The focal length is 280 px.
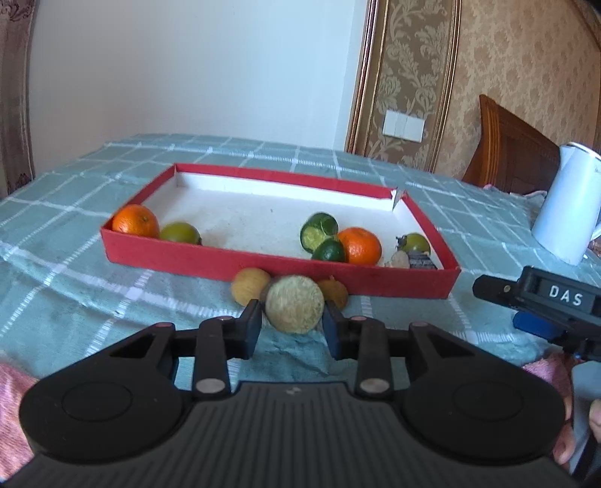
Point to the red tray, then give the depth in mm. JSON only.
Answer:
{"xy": [262, 264], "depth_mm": 197}

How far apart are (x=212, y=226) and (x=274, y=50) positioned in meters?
0.763

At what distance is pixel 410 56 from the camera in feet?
2.477

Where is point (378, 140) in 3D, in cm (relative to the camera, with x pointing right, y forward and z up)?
(29.3, 89.2, 33.5)

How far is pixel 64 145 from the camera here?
72.6 cm

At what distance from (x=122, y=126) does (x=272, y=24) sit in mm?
603

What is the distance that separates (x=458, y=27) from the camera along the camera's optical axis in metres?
0.703

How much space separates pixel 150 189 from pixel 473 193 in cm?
70.4

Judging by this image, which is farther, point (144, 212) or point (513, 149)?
point (513, 149)

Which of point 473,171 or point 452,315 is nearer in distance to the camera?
point 452,315

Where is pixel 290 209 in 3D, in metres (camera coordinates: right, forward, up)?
(-0.003, 0.338, 0.035)

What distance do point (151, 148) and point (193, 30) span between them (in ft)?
1.583

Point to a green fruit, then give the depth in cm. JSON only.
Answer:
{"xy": [180, 233], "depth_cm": 20.6}

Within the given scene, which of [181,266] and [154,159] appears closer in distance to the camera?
[181,266]

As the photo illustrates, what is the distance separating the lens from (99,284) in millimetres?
182

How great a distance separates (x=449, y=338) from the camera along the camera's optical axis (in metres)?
0.079

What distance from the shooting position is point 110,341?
14.1 centimetres

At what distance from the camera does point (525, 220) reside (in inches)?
20.07

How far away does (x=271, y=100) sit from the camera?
2.772ft

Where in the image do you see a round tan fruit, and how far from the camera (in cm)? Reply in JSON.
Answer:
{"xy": [295, 308], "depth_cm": 13.4}
